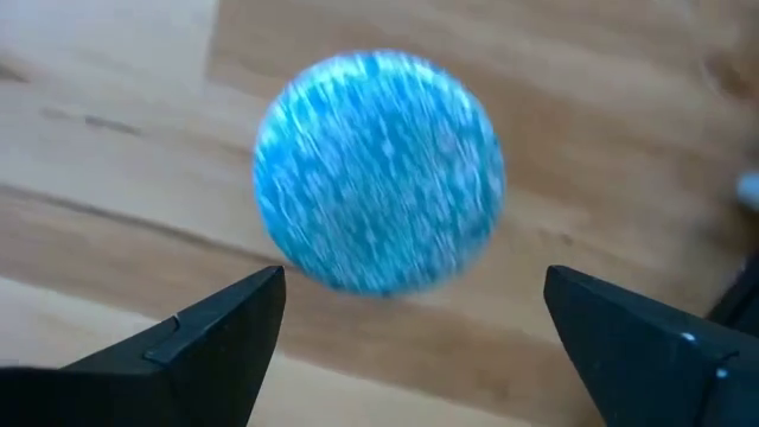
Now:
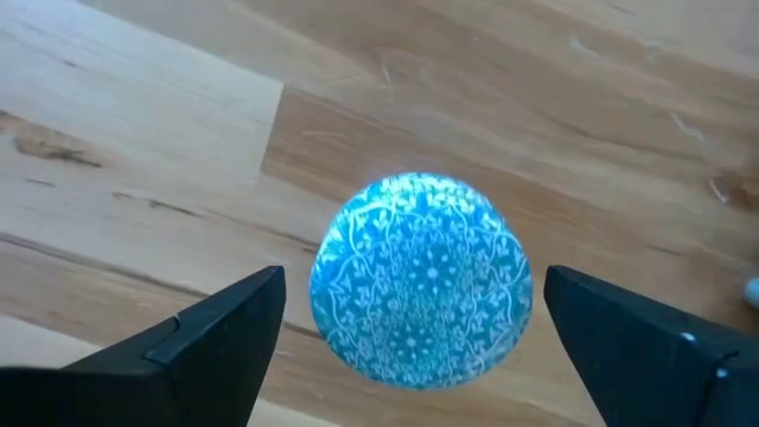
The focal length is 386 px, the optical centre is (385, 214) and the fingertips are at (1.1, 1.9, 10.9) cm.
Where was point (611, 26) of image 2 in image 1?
out of view
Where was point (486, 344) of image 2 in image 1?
[455, 235]
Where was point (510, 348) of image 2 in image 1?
[483, 239]
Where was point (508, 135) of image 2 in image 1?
[477, 20]
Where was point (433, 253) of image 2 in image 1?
[387, 124]
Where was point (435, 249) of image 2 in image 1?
[389, 119]
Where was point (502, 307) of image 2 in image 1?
[470, 191]
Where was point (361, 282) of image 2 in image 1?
[310, 169]
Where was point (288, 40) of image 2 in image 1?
out of view
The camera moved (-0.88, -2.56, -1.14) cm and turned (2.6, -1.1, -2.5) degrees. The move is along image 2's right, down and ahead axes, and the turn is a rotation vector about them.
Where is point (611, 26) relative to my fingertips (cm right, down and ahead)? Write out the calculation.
Match in image 1: out of view, so can't triangulate
Depth by eye ≈ 11.6 cm
Right of the camera = (x - centre x) * depth / focal length = (611 - 385) * 11.6 / 386 = 6.8 cm
Down from the camera = (y - centre y) * depth / focal length = (26 - 214) * 11.6 / 386 = -5.6 cm
From the fingertips = (right, down, depth) - fingertips = (6.8, -5.6, 11.6) - (1.1, 1.9, 10.9) = (5.7, -7.5, 0.7) cm
Would the fingertips close on that exact spot? no
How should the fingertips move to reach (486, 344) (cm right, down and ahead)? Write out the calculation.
Match in image 1: (455, 235)
Lens distortion: small
Without the rotation = (455, 235) rotated by (-2.6, 1.1, 2.5) degrees = (462, 256)
Disparity in y = 256 - 344 = -88 px
Pixels from centre = 256 - 214 = 42 px
Depth = (focal length * move down - pixels from centre * move ahead) / disparity = (386 * (-2.56) - 42 * (-1.14)) / (-88) = (-988.16 - (-47.88)) / (-88) = -940.28 / (-88) = 10.7 cm
Right of the camera = (x - centre x) * depth / focal length = (486 - 385) * 10.7 / 386 = 2.8 cm
Down from the camera = (y - centre y) * depth / focal length = (344 - 214) * 10.7 / 386 = 3.6 cm
From the fingertips = (right, down, depth) - fingertips = (2.8, 3.6, 10.7) - (1.1, 1.9, 10.9) = (1.7, 1.7, -0.2) cm
Would the fingertips close on that exact spot? maybe
